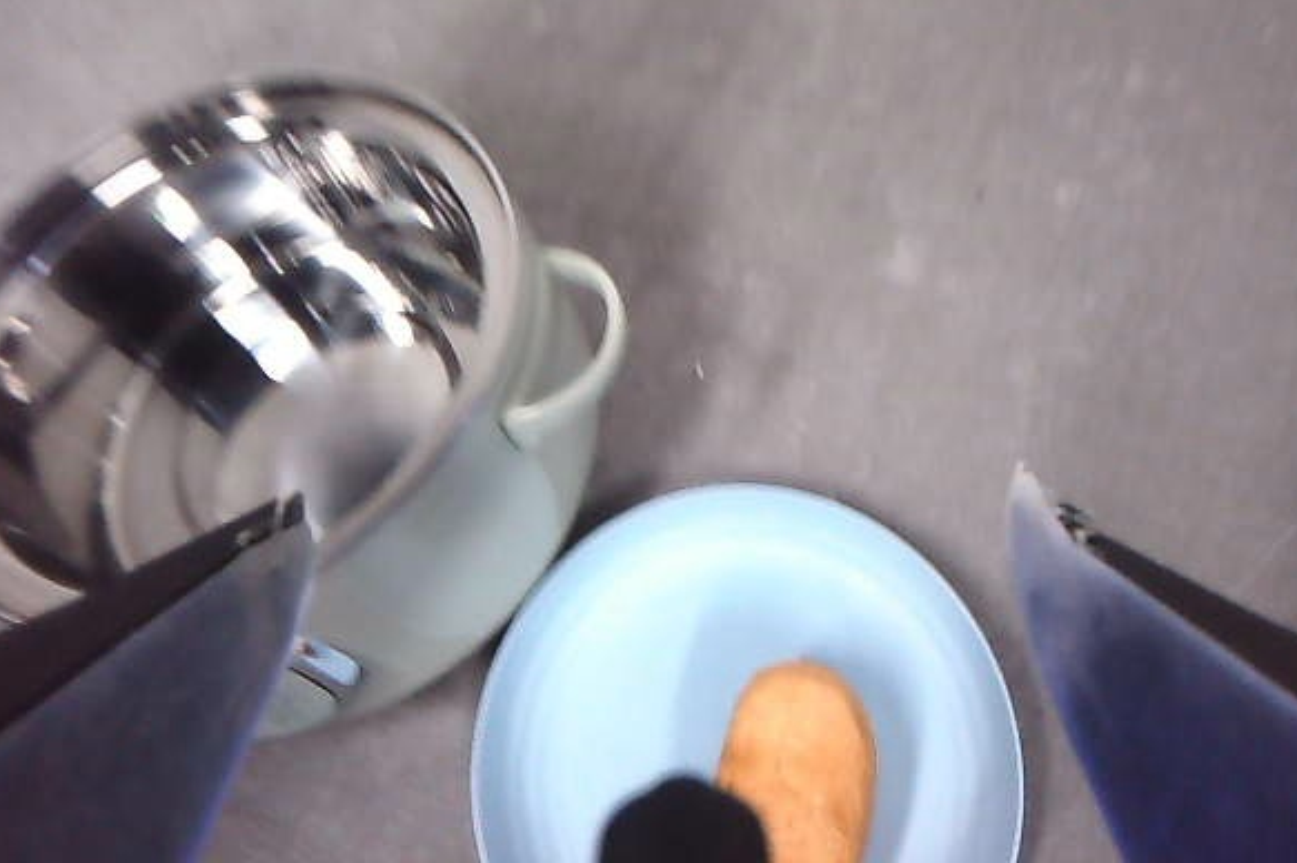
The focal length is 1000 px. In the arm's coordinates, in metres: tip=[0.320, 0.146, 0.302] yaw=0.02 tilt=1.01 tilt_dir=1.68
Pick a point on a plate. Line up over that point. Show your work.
Plate: pixel (621, 668)
Spot straight below the gripper: below the image
Gap right in the image ≈ -0.056 m
Gap up in the image ≈ 0.072 m
Image right, in the arm's axes = (cos(yaw), sin(yaw)) = (cos(0.02), sin(0.02)) = (1.000, 0.020)
Image up, in the arm's axes = (-sin(yaw), cos(yaw)) = (-0.020, 1.000)
Move = gap right * image right + gap up * image up = -0.056 * (1.000, 0.020) + 0.072 * (-0.020, 1.000) = (-0.057, 0.071) m
Goal = tip + move = (0.320, 0.146) + (-0.057, 0.071) = (0.263, 0.217) m
Distance to move = sqrt((-0.057)^2 + 0.071^2) = 0.091 m
Already lined up (within 0.02 m)? 0.091 >= 0.02, so no
